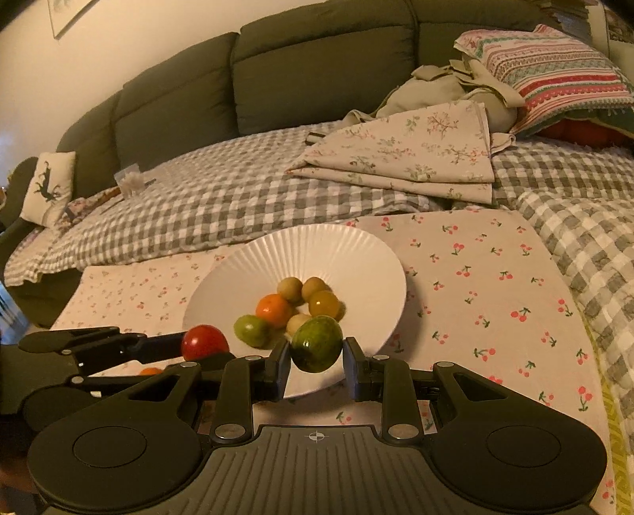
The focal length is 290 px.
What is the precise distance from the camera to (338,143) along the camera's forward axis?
1.572 feet

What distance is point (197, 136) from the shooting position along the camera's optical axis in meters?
0.867

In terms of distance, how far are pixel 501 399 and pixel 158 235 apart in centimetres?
52.5

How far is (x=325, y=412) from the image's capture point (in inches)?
8.23

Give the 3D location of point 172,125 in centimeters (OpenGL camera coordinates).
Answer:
(-51.9, 52.7, -86.7)

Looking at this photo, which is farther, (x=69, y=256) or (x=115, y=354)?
(x=69, y=256)

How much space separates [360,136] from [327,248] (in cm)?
30.7

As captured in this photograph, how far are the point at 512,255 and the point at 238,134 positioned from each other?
0.899 m

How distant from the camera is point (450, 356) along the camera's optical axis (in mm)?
214

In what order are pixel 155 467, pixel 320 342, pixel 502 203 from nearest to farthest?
1. pixel 155 467
2. pixel 320 342
3. pixel 502 203

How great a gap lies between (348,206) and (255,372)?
315 mm

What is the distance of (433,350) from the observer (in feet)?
0.737

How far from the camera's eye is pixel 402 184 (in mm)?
365

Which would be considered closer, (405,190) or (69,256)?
(405,190)

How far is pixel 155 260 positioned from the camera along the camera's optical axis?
461mm

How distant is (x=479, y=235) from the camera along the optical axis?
0.291 m

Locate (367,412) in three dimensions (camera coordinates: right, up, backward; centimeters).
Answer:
(3.7, -10.3, -20.1)

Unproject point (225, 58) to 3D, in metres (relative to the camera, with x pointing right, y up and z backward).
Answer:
(-0.320, 0.740, -0.779)

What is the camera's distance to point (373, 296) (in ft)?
0.846

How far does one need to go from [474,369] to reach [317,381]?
120 mm

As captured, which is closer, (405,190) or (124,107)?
(405,190)

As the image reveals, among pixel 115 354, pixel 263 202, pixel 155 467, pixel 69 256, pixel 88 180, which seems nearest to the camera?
pixel 155 467

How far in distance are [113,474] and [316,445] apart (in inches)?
1.65
